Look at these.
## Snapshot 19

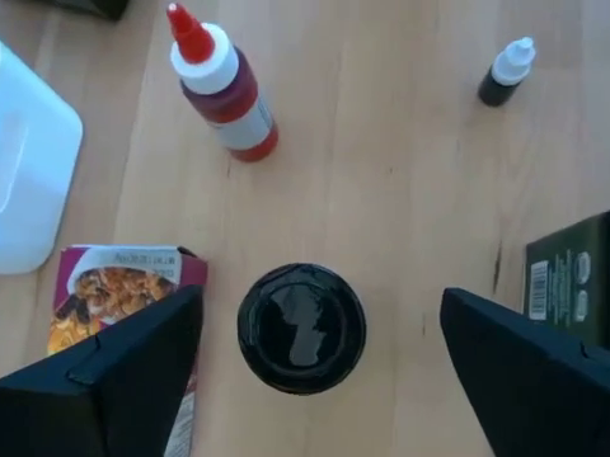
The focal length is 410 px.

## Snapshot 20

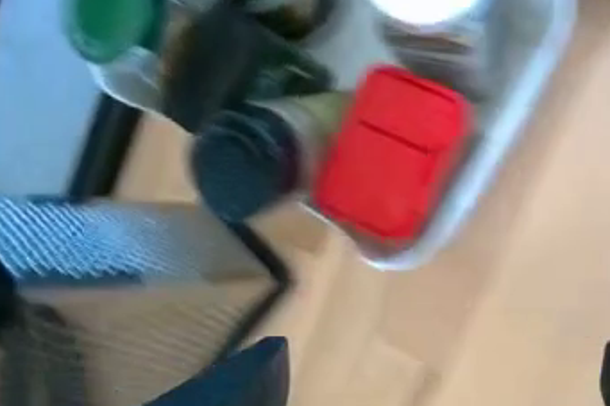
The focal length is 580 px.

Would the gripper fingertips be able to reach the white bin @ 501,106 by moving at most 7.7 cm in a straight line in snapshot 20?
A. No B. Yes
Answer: A
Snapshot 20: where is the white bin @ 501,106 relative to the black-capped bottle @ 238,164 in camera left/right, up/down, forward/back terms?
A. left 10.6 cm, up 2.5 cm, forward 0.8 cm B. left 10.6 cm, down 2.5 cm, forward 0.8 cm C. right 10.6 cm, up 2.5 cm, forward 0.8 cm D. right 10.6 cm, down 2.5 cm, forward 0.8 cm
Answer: C
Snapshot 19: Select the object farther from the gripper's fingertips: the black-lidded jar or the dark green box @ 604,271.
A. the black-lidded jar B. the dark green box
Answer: B
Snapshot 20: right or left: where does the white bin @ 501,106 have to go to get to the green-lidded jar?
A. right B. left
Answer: B
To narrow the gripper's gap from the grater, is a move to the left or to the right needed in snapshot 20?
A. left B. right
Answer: A
